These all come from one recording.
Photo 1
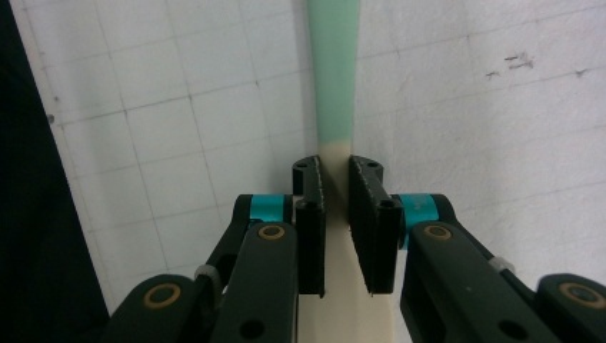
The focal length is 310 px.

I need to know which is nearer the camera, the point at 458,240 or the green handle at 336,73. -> point at 458,240
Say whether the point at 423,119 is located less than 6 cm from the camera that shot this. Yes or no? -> no
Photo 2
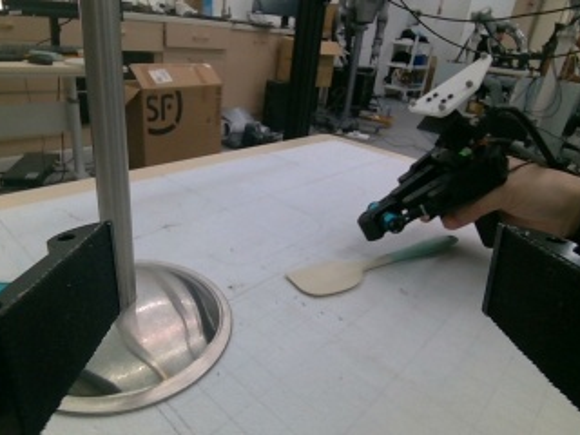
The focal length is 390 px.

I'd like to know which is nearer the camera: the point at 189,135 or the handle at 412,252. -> handle at 412,252
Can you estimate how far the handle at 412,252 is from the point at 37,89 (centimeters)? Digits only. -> 233.5
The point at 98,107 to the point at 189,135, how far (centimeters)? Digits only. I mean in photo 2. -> 191.4
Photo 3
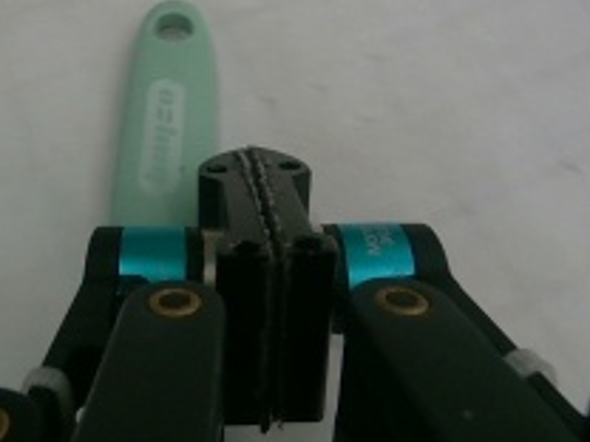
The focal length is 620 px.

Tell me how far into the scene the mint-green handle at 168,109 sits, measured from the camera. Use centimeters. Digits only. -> 11.8
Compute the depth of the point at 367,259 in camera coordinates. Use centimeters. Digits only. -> 7.8
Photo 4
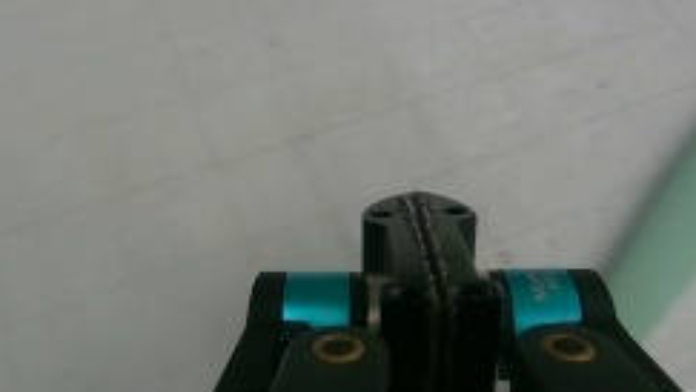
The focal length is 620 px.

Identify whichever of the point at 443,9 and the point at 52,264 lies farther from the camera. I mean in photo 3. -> point at 443,9
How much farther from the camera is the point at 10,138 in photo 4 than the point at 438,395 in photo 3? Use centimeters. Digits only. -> 7.9
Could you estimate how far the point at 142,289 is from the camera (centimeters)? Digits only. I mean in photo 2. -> 29.6
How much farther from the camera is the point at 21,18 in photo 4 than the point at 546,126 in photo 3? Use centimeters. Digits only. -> 2.1
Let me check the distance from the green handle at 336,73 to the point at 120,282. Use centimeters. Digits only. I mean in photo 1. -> 11.0
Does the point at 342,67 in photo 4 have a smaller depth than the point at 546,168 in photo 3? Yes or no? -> no
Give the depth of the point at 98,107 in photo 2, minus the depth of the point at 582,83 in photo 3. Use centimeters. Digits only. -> 6.2
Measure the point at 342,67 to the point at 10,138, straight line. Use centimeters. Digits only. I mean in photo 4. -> 7.7
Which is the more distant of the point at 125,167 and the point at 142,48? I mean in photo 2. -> point at 142,48
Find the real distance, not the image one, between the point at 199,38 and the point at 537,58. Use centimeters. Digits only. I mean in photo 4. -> 8.4
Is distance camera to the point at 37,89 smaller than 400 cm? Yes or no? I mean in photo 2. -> yes
